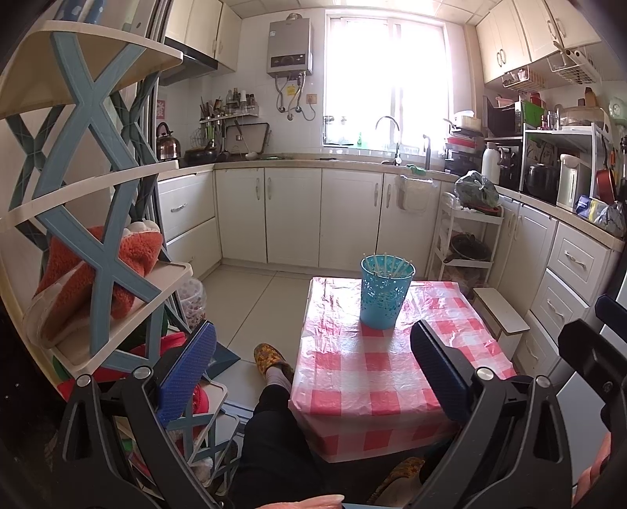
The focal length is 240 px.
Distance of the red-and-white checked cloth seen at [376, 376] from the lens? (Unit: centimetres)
44.7 centimetres

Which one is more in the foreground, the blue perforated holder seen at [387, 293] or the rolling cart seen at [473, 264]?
the blue perforated holder

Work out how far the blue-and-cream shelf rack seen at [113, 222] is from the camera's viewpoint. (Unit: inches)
7.8 inches

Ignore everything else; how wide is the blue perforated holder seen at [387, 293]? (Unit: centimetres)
11.6 centimetres

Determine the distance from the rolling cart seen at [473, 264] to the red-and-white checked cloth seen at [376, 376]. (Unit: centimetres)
113.8 centimetres

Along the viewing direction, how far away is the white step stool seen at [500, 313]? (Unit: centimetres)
85.5 centimetres

